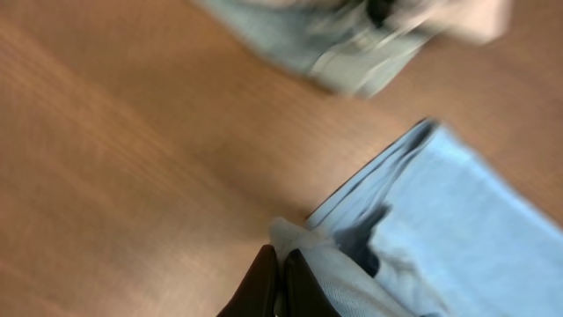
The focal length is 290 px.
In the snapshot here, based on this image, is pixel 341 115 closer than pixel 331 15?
No

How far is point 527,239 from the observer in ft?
0.75

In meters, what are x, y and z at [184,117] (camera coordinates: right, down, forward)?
(-0.077, -0.033, 0.225)

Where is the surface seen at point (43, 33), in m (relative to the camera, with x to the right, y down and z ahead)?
(-0.187, -0.098, 0.221)

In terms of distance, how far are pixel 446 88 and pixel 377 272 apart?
0.15 m

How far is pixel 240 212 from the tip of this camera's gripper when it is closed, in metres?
0.14

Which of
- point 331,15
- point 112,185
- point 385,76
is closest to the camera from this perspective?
point 331,15

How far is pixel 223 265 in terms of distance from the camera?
0.762 ft

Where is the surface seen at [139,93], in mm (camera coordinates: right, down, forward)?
(-112, -52, 224)

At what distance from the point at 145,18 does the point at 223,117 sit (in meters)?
0.10

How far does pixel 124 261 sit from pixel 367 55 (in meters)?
0.24

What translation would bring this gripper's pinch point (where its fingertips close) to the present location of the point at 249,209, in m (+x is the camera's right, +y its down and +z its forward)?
(-0.025, 0.006, 0.134)

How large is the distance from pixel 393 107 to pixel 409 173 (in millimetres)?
54

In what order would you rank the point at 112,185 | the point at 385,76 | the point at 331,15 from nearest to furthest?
the point at 331,15 < the point at 385,76 < the point at 112,185

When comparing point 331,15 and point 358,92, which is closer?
point 331,15

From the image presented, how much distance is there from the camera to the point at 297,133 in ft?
0.74

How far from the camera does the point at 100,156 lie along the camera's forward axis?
227 millimetres

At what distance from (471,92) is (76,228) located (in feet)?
1.10

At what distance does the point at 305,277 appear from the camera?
7.1 centimetres

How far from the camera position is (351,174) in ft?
0.74

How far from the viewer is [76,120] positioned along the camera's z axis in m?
0.23

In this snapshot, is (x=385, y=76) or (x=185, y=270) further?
(x=185, y=270)

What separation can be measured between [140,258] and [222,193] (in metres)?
0.09

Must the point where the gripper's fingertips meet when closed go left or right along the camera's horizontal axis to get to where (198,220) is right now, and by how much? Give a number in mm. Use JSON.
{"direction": "left", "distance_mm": 67}

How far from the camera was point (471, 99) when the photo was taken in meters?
0.22

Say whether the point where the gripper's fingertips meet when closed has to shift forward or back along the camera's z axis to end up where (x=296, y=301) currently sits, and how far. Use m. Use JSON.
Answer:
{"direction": "back", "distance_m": 0.035}

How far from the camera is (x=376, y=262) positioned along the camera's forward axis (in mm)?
229
